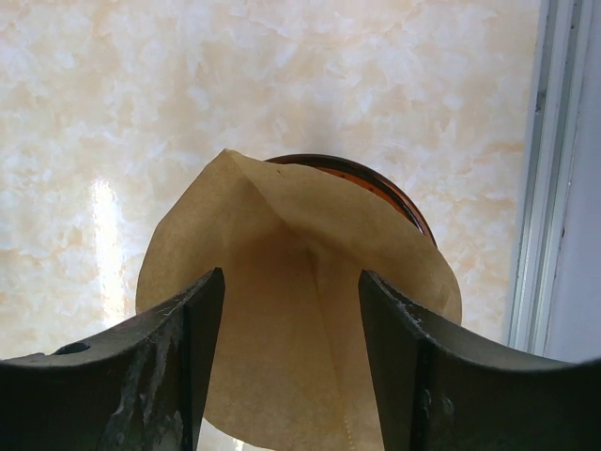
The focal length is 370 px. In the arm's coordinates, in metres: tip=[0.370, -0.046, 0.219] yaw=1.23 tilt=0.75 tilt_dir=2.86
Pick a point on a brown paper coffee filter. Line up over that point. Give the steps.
Brown paper coffee filter: at (283, 398)
Spot straight below the gripper: (306, 222)
Gap right in the picture ≈ -0.003 m
Gap up in the picture ≈ -0.046 m
Picture right, in the arm's axes = (cos(yaw), sin(yaw)) = (cos(1.23), sin(1.23)) = (0.334, 0.942)
Picture up, in the arm's axes = (-sin(yaw), cos(yaw)) = (-0.942, 0.334)
Move = gap right · picture right + gap up · picture up = -0.003 · (0.334, 0.942) + (-0.046) · (-0.942, 0.334) = (0.042, -0.018) m
New position = tip + move = (0.370, -0.046) + (0.042, -0.018) = (0.412, -0.064) m
Length of the move = √(0.042² + (-0.018)²) = 0.046 m
Already lined up (within 0.02 m)? 0.046 ≥ 0.02, so no
